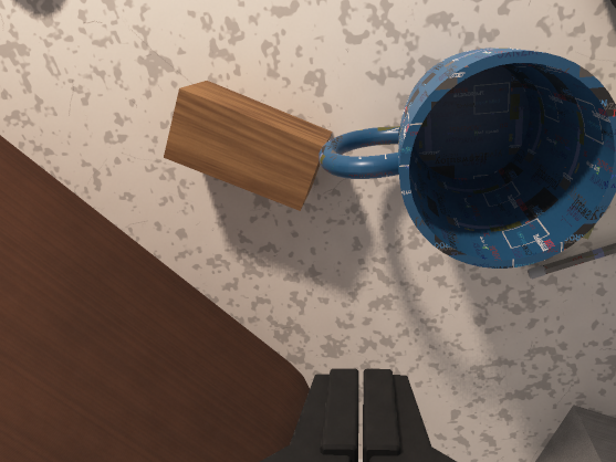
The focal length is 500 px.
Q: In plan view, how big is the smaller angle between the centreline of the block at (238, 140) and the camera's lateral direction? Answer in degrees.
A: 19°
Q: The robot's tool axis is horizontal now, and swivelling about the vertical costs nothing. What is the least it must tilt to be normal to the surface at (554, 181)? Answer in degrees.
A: 2°
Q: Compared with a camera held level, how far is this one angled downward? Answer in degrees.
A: 67°
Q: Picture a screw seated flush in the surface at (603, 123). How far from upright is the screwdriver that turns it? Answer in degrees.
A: 90°
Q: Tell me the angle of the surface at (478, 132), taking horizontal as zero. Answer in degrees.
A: 0°
